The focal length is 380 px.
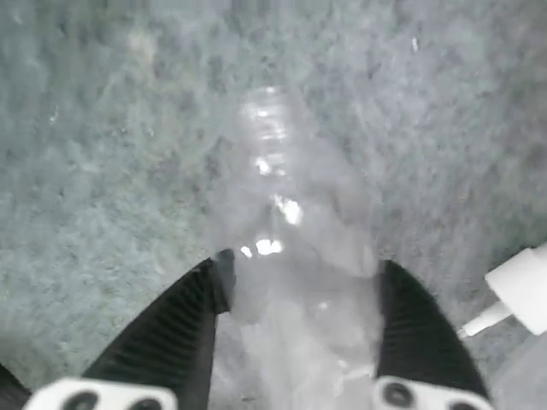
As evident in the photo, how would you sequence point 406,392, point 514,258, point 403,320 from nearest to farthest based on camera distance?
point 406,392
point 403,320
point 514,258

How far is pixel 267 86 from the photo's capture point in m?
0.11

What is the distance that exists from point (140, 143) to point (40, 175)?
0.04 metres

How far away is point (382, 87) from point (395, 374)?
73mm

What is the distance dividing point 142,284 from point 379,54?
0.11m

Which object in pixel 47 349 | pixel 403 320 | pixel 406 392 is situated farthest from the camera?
pixel 47 349

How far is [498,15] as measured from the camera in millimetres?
97

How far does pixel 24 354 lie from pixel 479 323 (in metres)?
0.18

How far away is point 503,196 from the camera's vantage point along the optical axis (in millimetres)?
121

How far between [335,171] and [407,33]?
41mm

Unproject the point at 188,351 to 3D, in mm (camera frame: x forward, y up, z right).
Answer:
(92, -35, -22)

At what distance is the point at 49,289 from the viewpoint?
0.469ft

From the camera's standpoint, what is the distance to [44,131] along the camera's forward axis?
0.12 meters

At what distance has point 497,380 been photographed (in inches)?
6.40

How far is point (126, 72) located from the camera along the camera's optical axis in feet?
0.35

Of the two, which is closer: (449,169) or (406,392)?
(406,392)

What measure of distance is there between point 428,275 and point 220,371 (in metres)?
0.09

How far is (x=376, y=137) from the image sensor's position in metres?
0.11

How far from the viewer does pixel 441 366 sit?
8.4cm

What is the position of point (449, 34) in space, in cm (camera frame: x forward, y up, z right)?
(10.0, 4.4, 4.3)

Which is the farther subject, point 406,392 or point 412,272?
point 412,272

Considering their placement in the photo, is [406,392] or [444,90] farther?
[444,90]

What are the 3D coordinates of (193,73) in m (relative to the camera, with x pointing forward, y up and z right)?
(0.105, 0.036, -0.024)
